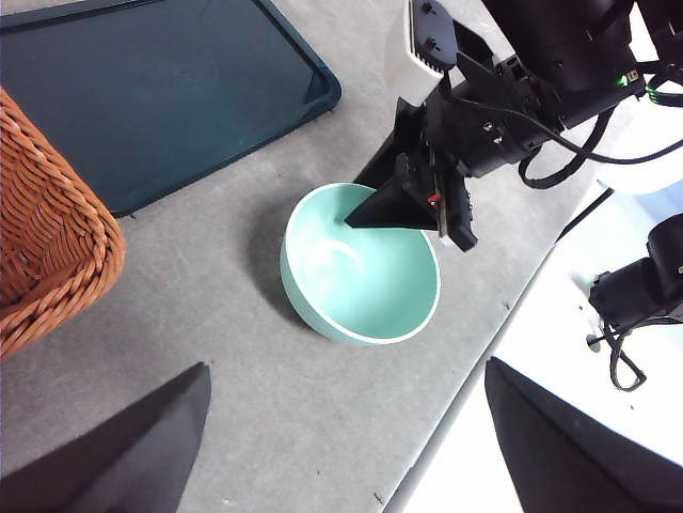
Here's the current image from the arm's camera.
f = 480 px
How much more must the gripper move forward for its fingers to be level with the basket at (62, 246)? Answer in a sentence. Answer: Looking down the gripper's axis, the fingertips are behind the basket at (62, 246) by 13.8 centimetres.
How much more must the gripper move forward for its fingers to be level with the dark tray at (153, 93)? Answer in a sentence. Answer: Looking down the gripper's axis, the fingertips are behind the dark tray at (153, 93) by 28.3 centimetres.
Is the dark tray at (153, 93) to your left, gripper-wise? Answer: Yes.
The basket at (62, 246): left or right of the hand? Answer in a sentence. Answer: With the gripper as reference, the basket at (62, 246) sits to the left.
